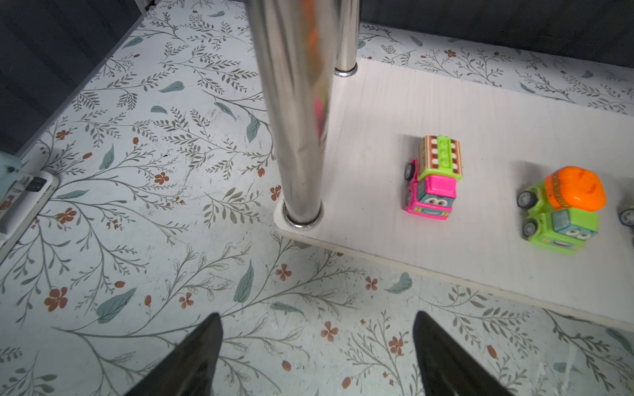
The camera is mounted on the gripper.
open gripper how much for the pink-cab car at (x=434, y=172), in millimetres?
38 mm

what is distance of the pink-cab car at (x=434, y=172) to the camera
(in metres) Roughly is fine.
0.15 m

